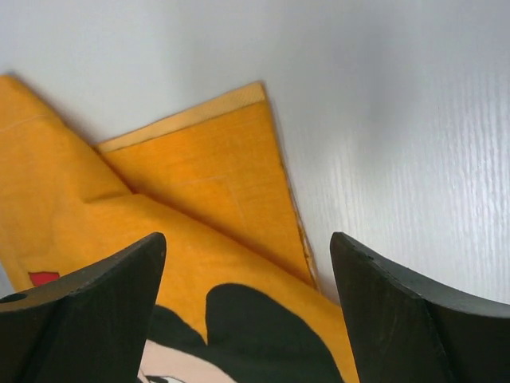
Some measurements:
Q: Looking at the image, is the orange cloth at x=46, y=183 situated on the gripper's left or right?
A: left
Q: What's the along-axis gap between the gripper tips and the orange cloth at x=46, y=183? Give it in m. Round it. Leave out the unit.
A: 0.16
